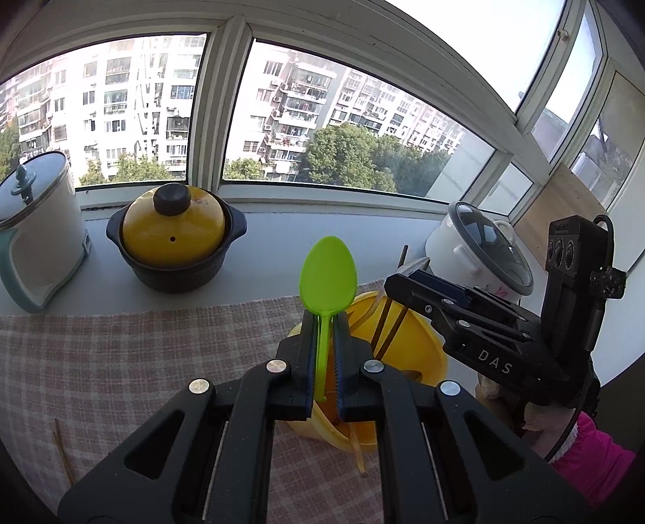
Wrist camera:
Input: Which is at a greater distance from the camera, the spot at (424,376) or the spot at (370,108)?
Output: spot at (370,108)
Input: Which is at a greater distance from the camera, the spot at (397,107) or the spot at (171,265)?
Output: spot at (397,107)
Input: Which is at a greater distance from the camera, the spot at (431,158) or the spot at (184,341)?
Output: spot at (431,158)
